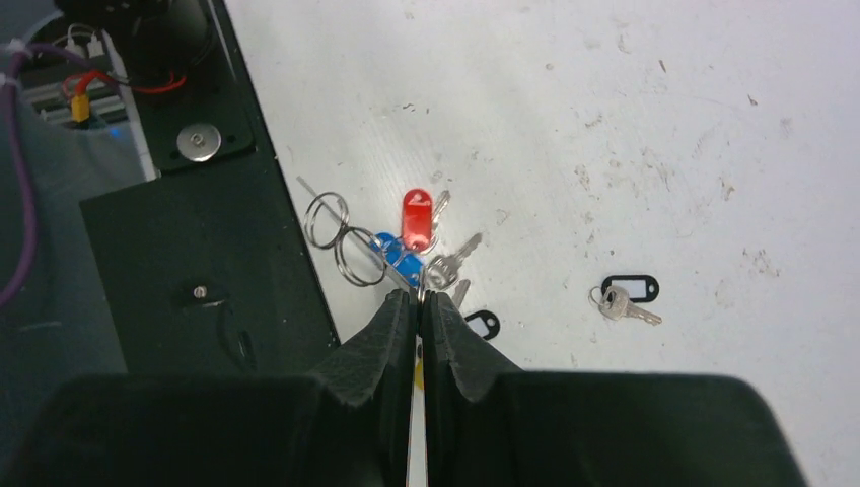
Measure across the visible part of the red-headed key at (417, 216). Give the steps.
True size ~ 4.8 cm
Endpoints: (417, 189), (417, 251)
Apparent size = 251 - 189 = 62 px
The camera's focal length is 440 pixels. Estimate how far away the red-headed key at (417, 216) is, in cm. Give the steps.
Depth = focal length * true size / apparent size = 440 * 4.8 / 62 = 34.1 cm
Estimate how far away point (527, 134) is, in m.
0.362
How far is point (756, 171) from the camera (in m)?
0.389
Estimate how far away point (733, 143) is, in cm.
39.2
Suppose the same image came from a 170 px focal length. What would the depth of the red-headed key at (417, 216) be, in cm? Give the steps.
Depth = focal length * true size / apparent size = 170 * 4.8 / 62 = 13.2 cm
